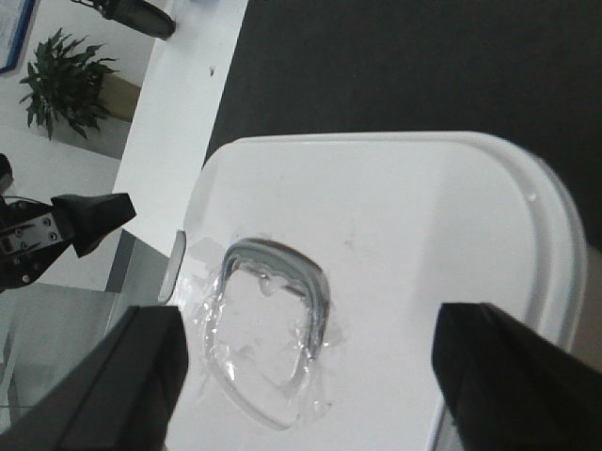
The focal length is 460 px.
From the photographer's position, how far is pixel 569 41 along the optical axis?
29.1 centimetres

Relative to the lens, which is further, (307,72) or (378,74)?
(307,72)

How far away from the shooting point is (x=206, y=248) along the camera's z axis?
36.4 cm

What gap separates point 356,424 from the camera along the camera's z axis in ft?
0.662

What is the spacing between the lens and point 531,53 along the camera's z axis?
0.315 metres

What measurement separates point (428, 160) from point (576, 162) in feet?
0.419

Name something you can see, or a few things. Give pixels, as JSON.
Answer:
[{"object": "potted plant", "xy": [61, 79]}]

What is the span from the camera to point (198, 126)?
844mm

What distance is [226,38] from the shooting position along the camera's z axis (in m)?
0.821

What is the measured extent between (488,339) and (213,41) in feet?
2.836

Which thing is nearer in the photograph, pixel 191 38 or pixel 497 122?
pixel 497 122

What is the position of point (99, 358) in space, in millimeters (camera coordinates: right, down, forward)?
(-37, 27, 86)

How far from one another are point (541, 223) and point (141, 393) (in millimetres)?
138

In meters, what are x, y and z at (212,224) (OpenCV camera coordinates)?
(-0.071, 0.011, 0.365)

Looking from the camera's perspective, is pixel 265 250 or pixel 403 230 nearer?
pixel 403 230

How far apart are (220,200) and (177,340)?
0.267m

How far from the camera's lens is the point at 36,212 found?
34.4 cm

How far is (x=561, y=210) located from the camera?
0.157 meters
